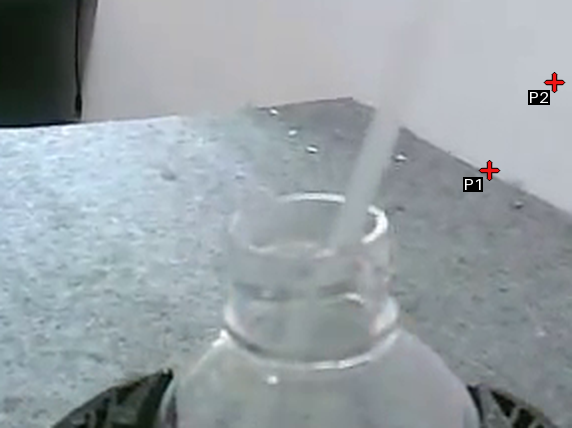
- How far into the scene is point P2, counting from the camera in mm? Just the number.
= 622
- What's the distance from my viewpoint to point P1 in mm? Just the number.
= 682
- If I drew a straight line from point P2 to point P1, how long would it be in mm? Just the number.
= 90
